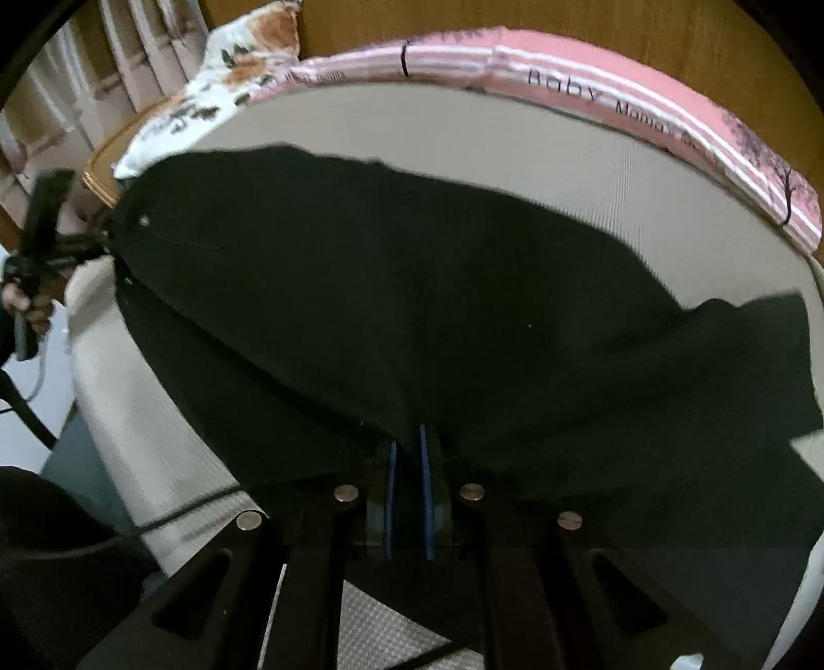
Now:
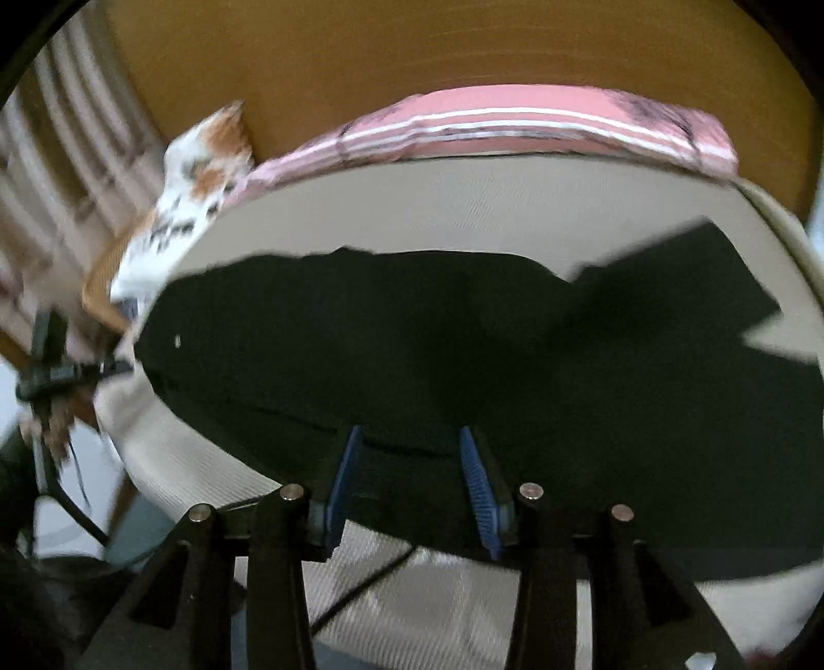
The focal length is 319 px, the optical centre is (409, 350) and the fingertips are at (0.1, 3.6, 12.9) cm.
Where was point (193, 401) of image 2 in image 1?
[146, 313]
